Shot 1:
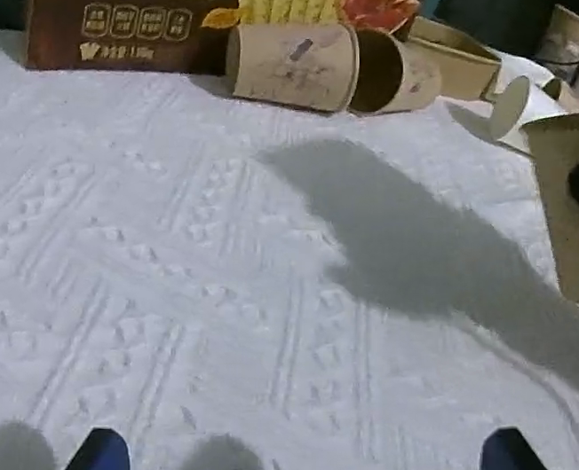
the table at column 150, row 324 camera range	204 mm
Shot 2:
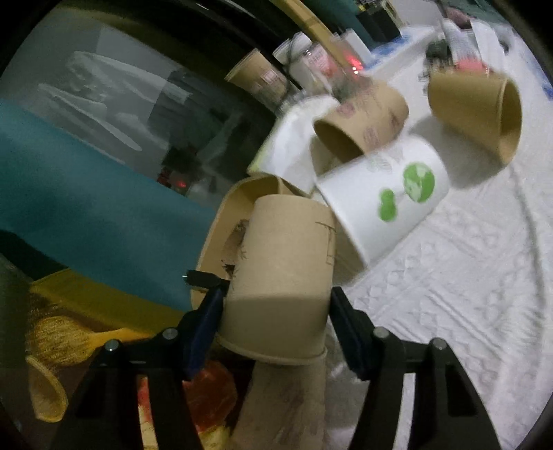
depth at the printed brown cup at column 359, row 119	151 mm
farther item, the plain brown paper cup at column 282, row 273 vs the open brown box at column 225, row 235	the open brown box
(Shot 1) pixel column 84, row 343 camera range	186 mm
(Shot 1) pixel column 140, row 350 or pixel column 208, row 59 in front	pixel column 140, row 350
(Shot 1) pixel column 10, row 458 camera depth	141 mm
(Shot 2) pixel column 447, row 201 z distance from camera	128 mm
